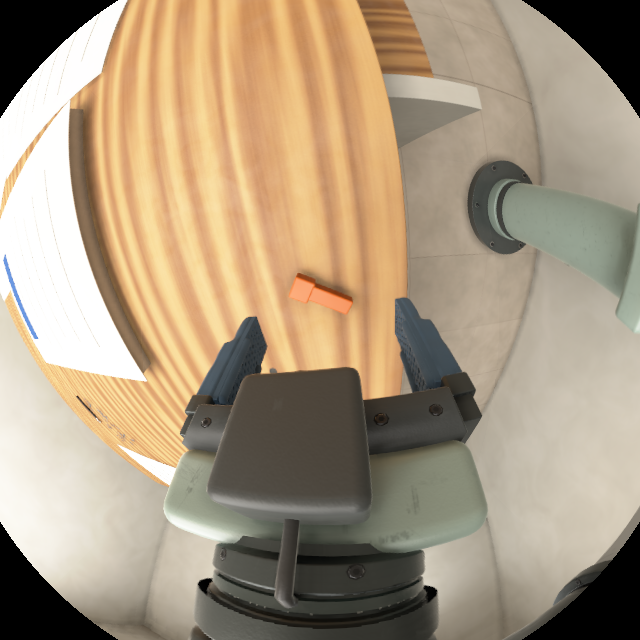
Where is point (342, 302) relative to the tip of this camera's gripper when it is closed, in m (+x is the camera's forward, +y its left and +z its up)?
(0.089, -0.020, 0.022)

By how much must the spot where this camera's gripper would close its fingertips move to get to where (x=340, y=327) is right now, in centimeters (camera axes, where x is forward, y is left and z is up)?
(12.3, -2.1, -0.7)

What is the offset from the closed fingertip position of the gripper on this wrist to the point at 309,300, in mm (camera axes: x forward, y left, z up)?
(90, 16, 24)

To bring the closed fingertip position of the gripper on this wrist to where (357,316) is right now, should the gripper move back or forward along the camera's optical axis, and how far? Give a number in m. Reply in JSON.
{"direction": "forward", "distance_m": 0.114}

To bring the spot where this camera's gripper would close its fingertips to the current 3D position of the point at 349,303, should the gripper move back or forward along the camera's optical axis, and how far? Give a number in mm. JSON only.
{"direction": "forward", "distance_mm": 89}

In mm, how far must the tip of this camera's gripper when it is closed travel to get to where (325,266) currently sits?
102

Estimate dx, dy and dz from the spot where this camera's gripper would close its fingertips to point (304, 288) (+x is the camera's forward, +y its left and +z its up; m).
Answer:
(0.080, 0.021, 0.036)

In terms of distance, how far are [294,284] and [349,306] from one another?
6.5 cm

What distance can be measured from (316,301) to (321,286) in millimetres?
17

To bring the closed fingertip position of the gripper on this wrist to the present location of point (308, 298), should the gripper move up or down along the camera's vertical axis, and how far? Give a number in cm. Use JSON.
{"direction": "up", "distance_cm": 2.6}

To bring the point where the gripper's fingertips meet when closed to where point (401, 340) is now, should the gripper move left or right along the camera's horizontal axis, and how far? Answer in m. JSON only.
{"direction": "right", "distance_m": 0.047}

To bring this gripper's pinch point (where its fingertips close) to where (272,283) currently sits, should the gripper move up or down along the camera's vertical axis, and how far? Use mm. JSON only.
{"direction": "up", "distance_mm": 44}

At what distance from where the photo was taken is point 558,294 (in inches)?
29.06

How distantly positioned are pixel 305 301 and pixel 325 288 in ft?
0.085

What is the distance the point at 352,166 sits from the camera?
0.183 m

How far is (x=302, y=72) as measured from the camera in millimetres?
127

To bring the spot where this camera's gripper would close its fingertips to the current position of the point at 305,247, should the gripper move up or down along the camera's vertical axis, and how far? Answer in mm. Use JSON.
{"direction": "up", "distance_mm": 79}

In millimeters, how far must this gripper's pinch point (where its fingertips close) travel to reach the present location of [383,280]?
120

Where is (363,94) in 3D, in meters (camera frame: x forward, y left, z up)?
(0.139, -0.042, 0.217)

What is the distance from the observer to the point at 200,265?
24.2 centimetres
